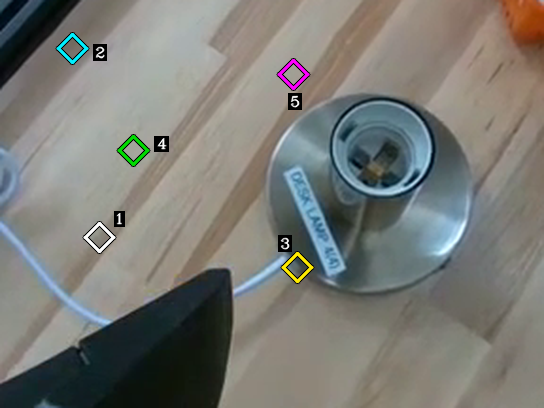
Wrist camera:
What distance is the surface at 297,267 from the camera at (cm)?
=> 28.9 centimetres
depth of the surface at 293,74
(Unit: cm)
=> 32.3 centimetres
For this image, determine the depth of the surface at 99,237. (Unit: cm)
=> 31.1 centimetres
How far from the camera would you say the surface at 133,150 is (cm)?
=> 32.0 centimetres
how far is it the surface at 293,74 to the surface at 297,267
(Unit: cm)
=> 10.4 centimetres
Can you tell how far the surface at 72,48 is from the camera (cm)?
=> 33.5 centimetres
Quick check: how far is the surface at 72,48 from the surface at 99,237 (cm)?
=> 10.3 centimetres
